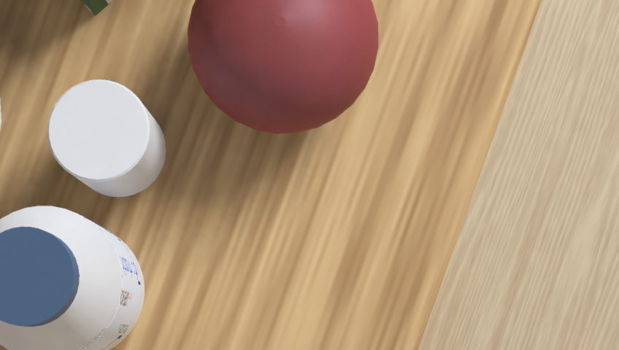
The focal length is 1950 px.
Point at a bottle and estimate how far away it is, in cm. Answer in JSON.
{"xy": [65, 282], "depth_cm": 58.6}
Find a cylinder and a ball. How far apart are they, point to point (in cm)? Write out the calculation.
Cylinder: pixel (106, 138), depth ≈ 64.9 cm
Ball: pixel (283, 58), depth ≈ 64.8 cm
Gap in the image plane ≈ 6.5 cm
Depth gap = 64.9 - 64.8 = 0.1 cm
Total distance = √(gap in the image plane² + depth gap²) = √(6.5² + 0.1²) = 6.5 cm
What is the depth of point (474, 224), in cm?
152.2
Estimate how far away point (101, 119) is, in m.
0.65
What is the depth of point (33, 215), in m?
0.62
